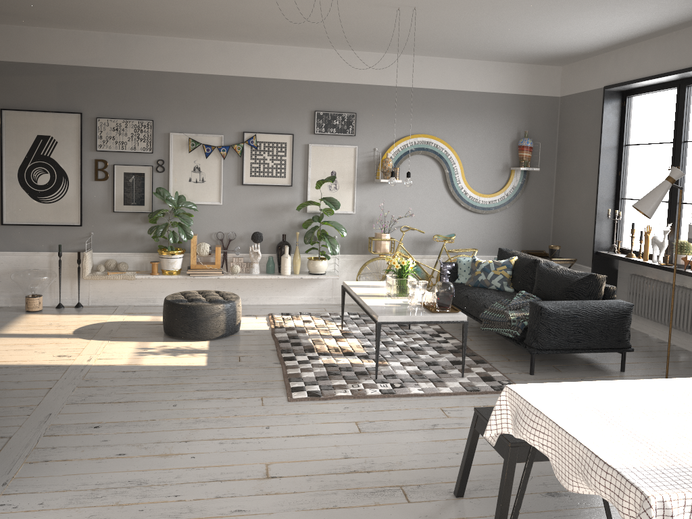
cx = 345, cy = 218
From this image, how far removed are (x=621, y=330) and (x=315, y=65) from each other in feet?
14.0

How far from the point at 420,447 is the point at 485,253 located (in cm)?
436

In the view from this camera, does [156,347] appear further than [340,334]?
No

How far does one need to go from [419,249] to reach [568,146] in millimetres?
2218

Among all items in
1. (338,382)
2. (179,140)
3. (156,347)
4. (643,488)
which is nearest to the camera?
(643,488)

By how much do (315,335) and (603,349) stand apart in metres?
2.53

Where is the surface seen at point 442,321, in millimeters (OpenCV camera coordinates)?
(742, 786, 4577)

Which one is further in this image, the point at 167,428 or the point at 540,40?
the point at 540,40

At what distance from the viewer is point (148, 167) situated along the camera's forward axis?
6.65 m

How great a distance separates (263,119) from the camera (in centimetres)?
687

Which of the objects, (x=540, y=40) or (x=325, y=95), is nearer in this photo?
(x=540, y=40)

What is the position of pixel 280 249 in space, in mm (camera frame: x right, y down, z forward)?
(-747, 356, 6845)

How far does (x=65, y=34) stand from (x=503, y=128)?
16.9 ft

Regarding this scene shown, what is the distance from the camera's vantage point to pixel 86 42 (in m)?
6.45

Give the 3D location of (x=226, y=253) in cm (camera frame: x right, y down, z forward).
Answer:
(-137, 40, 688)

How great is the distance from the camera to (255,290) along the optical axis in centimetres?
701

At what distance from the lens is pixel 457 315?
15.1 feet

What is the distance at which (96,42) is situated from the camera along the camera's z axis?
6468 millimetres

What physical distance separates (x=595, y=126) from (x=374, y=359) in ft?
12.6

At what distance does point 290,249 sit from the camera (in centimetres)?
689

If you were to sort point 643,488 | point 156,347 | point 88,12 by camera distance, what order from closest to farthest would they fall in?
point 643,488
point 156,347
point 88,12

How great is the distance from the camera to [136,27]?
619 cm

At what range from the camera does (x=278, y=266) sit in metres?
6.90
